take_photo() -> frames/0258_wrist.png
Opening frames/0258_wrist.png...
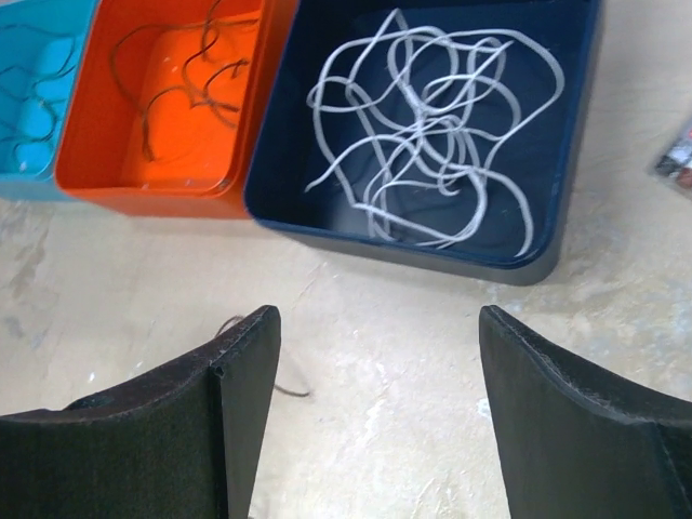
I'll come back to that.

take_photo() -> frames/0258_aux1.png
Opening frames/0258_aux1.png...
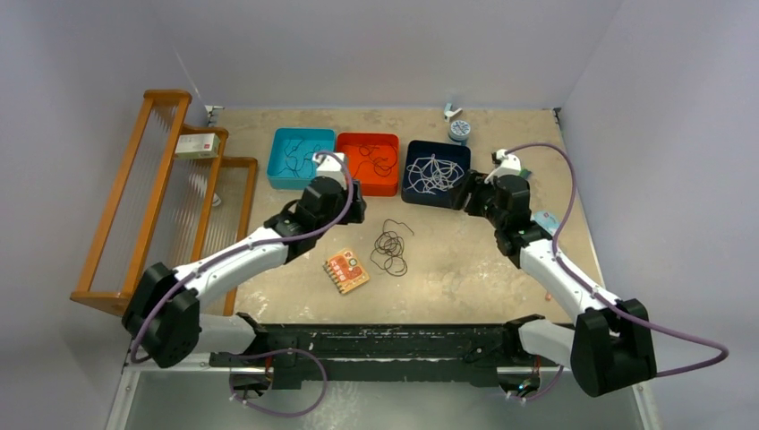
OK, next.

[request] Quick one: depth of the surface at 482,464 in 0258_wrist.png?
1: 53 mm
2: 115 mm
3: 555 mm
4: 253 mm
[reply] 4
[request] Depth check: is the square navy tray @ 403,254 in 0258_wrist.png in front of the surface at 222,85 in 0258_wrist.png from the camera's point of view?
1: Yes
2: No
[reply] 1
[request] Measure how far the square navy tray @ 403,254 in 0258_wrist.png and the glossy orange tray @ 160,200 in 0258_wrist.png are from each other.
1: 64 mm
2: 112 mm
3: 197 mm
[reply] 3
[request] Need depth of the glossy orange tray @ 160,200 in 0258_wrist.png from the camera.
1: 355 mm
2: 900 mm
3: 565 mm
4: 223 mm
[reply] 1
